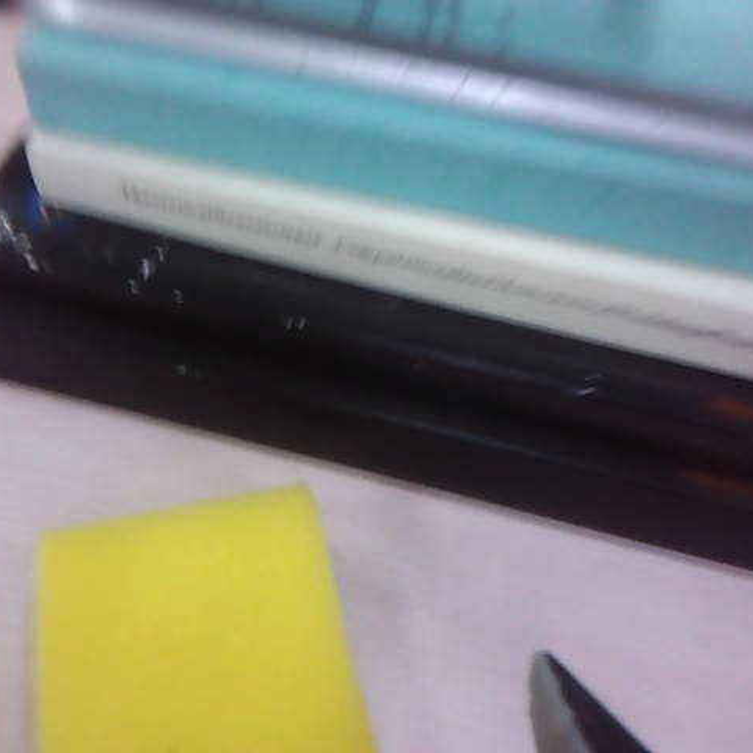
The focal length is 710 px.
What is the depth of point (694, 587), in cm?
21.4
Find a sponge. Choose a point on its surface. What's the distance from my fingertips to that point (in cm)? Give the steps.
Where the fingertips would meet: pixel (252, 663), depth ≈ 9.5 cm
Sponge: pixel (192, 634), depth ≈ 16.0 cm
Ahead = object depth - fingertip depth = 16.0 - 9.5 = 6.5 cm
Right of the fingertips ≈ -2.0 cm
Down from the fingertips ≈ 2.0 cm
Straight-line distance = √(ahead² + right² + down²) = √(6.5² + (-2.0)² + 2.0²) = 7.1 cm
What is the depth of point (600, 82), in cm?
19.1
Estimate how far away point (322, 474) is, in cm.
22.6
